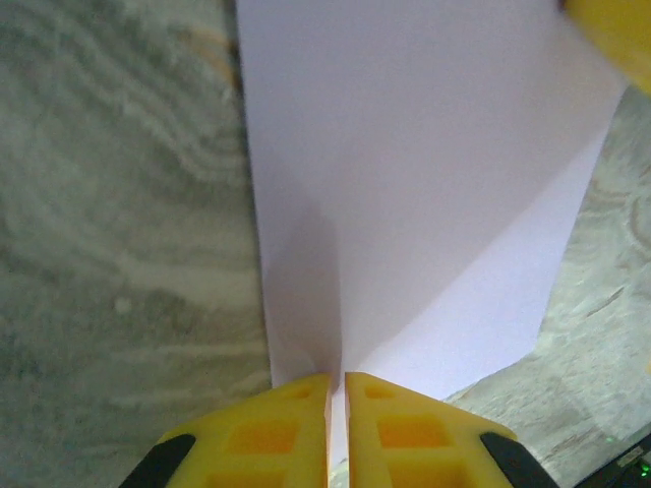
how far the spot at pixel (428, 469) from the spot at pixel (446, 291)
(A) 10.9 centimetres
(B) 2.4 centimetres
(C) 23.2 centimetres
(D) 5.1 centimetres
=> D
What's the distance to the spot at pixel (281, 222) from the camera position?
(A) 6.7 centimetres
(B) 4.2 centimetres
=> A
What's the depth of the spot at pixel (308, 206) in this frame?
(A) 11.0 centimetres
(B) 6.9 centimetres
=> B
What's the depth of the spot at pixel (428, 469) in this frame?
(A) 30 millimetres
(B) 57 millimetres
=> B
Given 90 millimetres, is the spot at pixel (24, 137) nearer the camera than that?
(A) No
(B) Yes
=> B
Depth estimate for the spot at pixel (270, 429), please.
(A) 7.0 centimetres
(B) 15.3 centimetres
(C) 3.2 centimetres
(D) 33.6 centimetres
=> A
